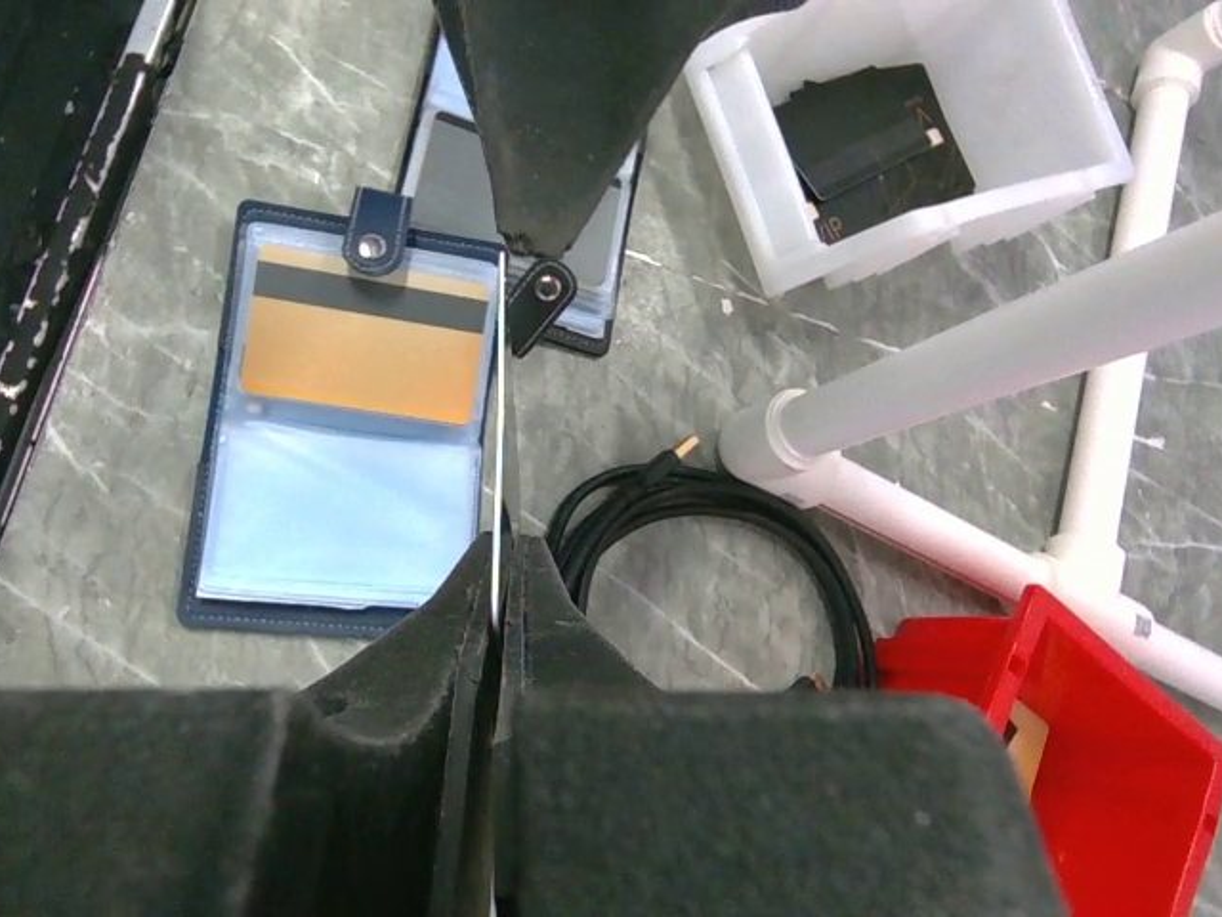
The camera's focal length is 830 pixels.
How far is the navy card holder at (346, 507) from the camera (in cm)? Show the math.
Real size ≈ 13.1 cm
Edges: (317, 632), (373, 279)
Size in pixels = √((373 − 317)² + (632 − 279)²) = 357 px
Depth = focal length × real size ÷ size in pixels = 830 × 13.1 ÷ 357 = 30.5 cm
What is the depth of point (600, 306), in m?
0.356
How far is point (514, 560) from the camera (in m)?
0.130
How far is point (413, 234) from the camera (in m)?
0.321
